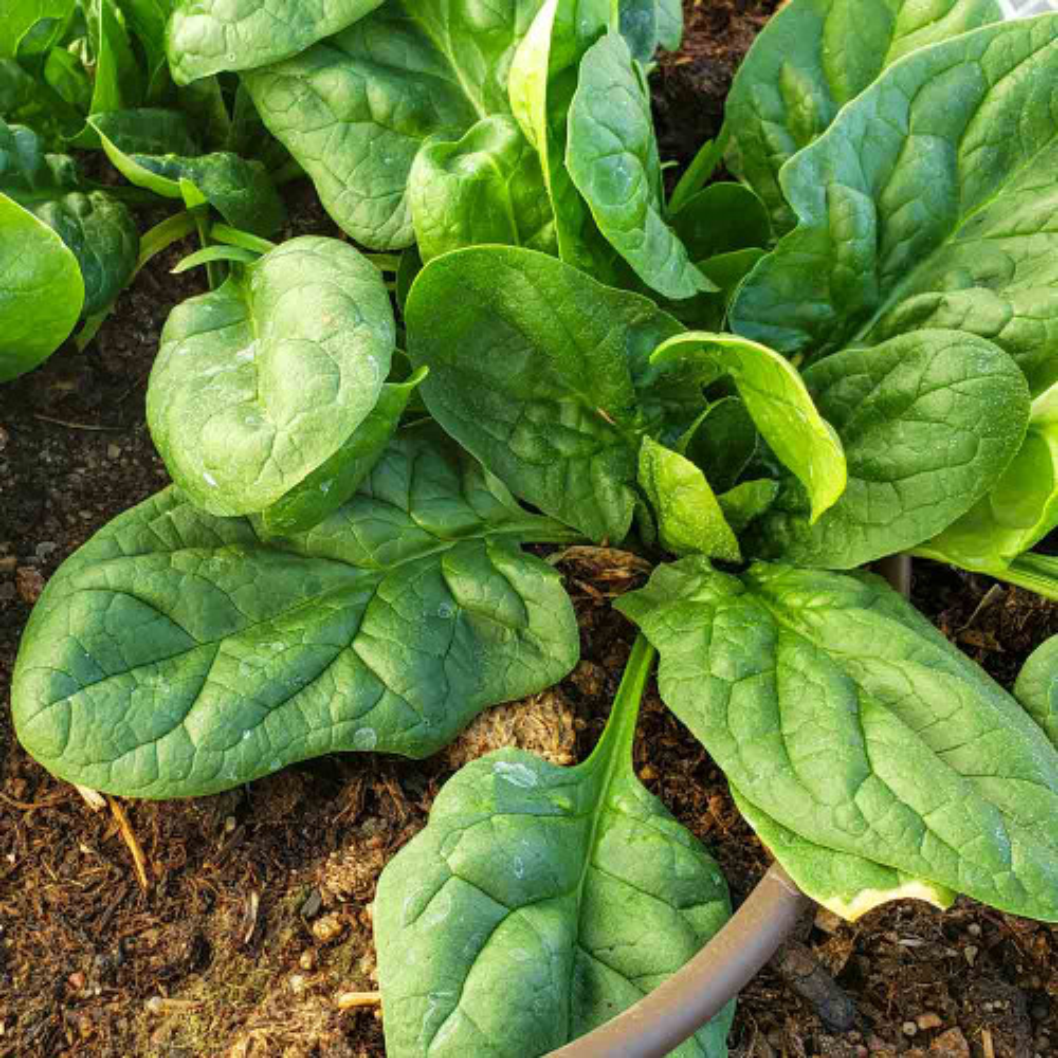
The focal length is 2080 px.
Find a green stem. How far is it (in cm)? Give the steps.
Pixel: (147, 254)
Edge pixels: (77, 350), (189, 210)
Span in pixels = √((189 − 77)² + (350 − 210)²) = 179 px
Physical span ≈ 4.7 cm
Depth = focal length × physical span / span in pixels = 2080 × 4.7 / 179 = 54.6 cm
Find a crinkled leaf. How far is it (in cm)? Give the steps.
Pixel: (288, 631)
Edge pixels: (13, 699), (551, 572)
Span in pixels = √((551 − 13)² + (699 − 572)²) = 553 px
Physical span ≈ 13.0 cm
Depth = focal length × physical span / span in pixels = 2080 × 13.0 / 553 = 48.9 cm
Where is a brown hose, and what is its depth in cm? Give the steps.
Pixel: (716, 957)
Edge pixels: (648, 1054), (910, 563)
Span in pixels = √((910 − 648)² + (1054 − 563)²) = 557 px
Physical span ≈ 11.7 cm
Depth = focal length × physical span / span in pixels = 2080 × 11.7 / 557 = 43.7 cm
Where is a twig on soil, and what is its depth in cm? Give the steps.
Pixel: (81, 426)
Edge pixels: (34, 417), (128, 430)
Span in pixels = √((128 − 34)² + (430 − 417)²) = 95 px
Physical span ≈ 2.4 cm
Depth = focal length × physical span / span in pixels = 2080 × 2.4 / 95 = 52.5 cm
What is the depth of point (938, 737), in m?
0.455
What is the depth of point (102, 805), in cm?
49.7
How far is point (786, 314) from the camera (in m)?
0.507
